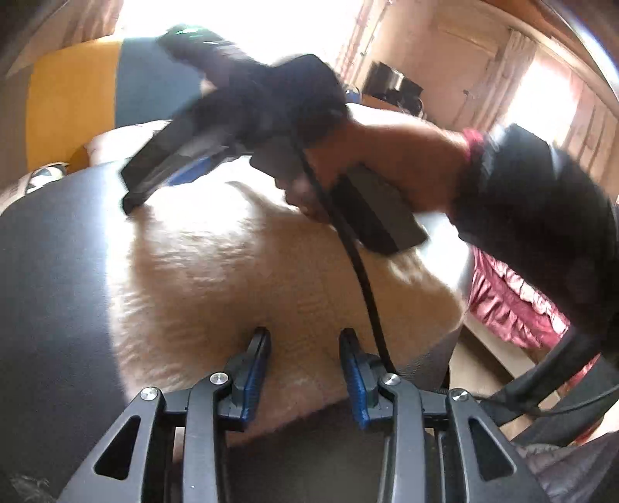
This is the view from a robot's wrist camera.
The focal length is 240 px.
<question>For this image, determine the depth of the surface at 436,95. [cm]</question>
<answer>178.8 centimetres.</answer>
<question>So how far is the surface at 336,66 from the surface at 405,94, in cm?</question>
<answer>110.9 centimetres.</answer>
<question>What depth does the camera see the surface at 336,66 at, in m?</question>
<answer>1.134 metres.</answer>
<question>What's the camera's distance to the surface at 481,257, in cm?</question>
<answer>75.9 centimetres.</answer>
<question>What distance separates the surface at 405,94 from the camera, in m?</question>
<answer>1.773 metres.</answer>
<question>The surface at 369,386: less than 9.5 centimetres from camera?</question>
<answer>Yes.</answer>
